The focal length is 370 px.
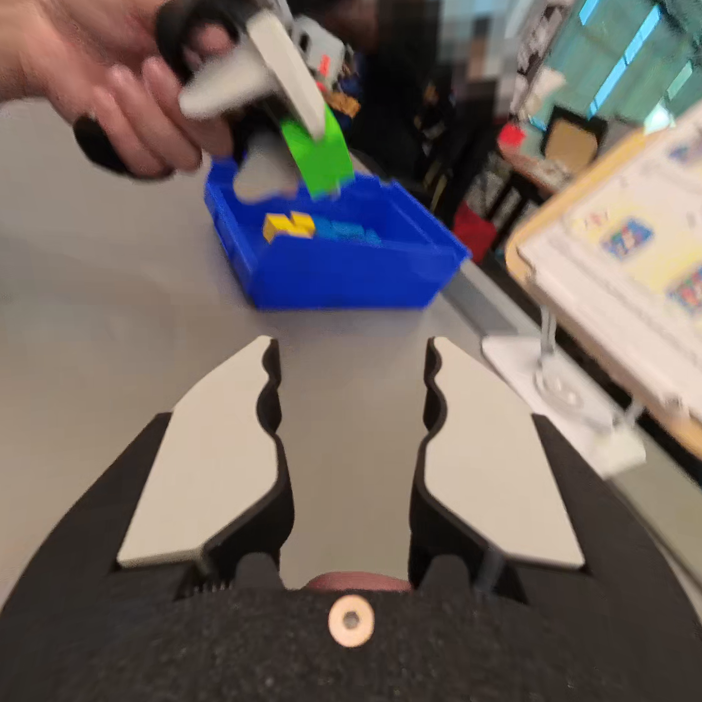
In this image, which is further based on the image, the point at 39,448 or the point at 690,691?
the point at 39,448

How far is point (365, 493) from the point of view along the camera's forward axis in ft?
0.973

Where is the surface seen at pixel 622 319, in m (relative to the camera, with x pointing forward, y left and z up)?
(0.374, -0.280, 0.032)

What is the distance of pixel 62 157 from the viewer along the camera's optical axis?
49.8 cm

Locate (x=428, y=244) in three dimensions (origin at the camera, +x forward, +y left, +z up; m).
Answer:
(0.552, -0.118, 0.158)

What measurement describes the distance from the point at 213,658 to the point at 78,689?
15 mm

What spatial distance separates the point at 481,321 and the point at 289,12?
464 millimetres

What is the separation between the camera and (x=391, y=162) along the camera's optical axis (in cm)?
137.8

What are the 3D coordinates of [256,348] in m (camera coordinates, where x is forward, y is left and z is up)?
(0.117, 0.030, 0.001)

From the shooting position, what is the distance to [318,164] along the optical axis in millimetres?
184

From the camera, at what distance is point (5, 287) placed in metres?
0.318

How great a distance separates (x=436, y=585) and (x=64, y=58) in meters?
0.304

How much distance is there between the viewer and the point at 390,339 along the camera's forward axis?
0.470 metres

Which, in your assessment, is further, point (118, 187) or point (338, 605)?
point (118, 187)

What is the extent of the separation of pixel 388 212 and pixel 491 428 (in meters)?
0.587

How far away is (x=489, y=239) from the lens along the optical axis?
8.662ft

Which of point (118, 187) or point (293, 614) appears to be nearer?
point (293, 614)

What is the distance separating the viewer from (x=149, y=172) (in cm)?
23.1

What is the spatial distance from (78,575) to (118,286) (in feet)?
1.226

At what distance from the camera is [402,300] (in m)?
0.512

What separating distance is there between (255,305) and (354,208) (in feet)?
0.929

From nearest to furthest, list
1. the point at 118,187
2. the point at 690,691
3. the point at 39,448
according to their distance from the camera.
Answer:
the point at 690,691 → the point at 39,448 → the point at 118,187

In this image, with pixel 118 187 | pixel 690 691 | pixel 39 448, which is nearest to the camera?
pixel 690 691
